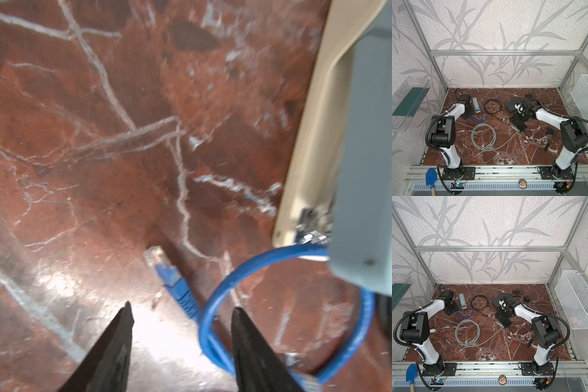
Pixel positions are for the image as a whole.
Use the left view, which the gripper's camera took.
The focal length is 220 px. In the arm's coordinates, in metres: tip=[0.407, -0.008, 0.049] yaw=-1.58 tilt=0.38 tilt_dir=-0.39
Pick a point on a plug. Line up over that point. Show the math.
Plug: pixel (163, 269)
Where the gripper would land: (171, 288)
Gap right in the image ≈ -0.004 m
Gap up in the image ≈ 0.010 m
Image right, in the arm's axes = (cos(yaw), sin(yaw)) = (cos(-1.58), sin(-1.58)) = (-0.009, -1.000)
Image up, in the arm's axes = (-sin(yaw), cos(yaw)) = (1.000, -0.009)
Move = gap right × image right + gap up × image up = -0.004 × (-0.009, -1.000) + 0.010 × (1.000, -0.009) = (0.010, 0.004) m
New position = tip + move = (0.407, -0.008) + (0.010, 0.004) = (0.417, -0.004) m
Distance to move = √(0.010² + 0.004²) = 0.011 m
Already lined up (within 0.02 m)? 0.011 < 0.02, so yes
